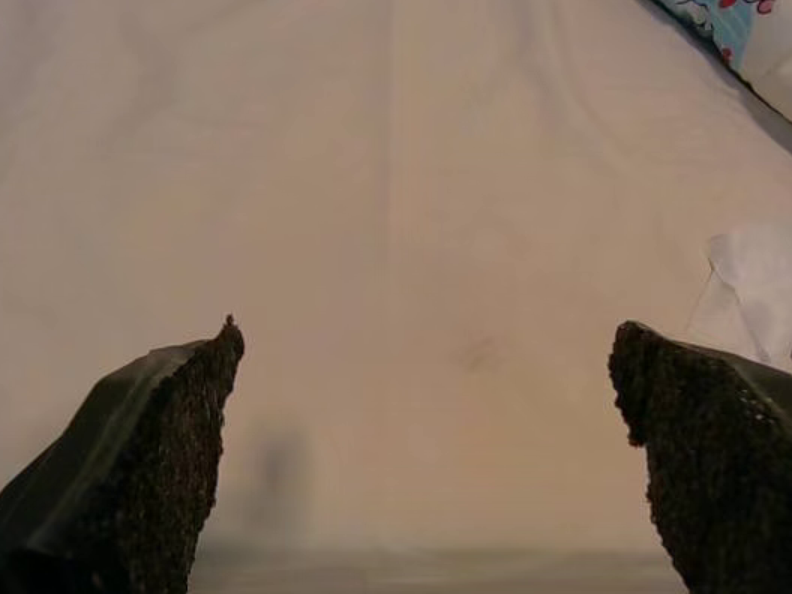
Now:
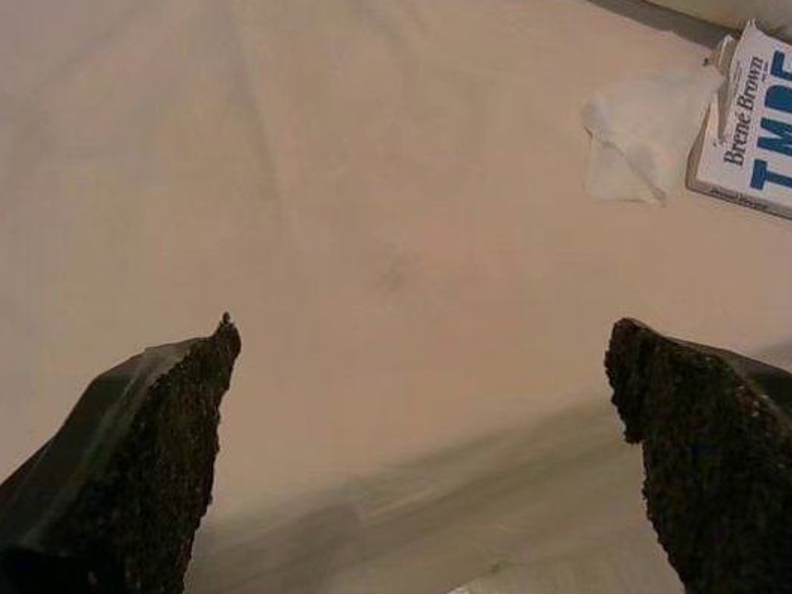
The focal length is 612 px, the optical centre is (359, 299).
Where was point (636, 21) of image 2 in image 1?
out of view
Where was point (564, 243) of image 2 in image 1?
hidden
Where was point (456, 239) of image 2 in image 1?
[548, 336]
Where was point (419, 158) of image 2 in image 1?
[535, 236]
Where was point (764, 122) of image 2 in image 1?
out of view
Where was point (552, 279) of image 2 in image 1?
hidden
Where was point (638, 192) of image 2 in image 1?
[742, 348]
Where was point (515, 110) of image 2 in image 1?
[645, 217]
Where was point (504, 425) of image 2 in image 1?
[538, 544]
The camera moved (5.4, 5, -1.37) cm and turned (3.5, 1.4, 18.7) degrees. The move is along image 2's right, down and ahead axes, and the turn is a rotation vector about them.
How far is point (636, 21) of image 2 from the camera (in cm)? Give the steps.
Same point in image 1: out of view, so can't triangulate
Depth ≈ 50.7 cm
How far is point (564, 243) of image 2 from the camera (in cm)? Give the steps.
Same point in image 1: hidden, so can't triangulate
Depth ≈ 41.5 cm
